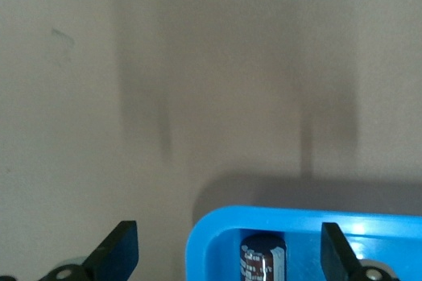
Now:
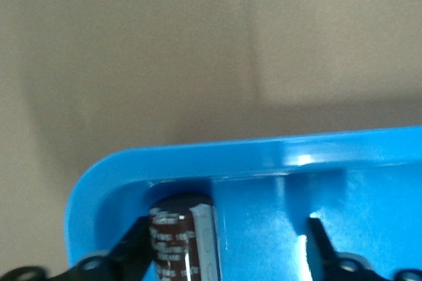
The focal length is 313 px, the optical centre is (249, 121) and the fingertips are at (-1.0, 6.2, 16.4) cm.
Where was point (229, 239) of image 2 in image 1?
[295, 275]
